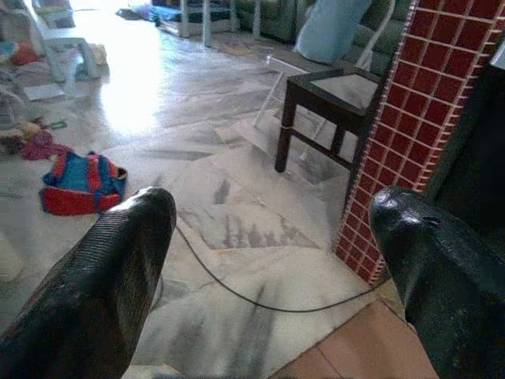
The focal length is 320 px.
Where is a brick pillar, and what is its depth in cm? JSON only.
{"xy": [451, 35], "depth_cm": 57.0}
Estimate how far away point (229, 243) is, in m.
1.028
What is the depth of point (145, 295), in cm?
7.7
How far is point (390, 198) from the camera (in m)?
0.092
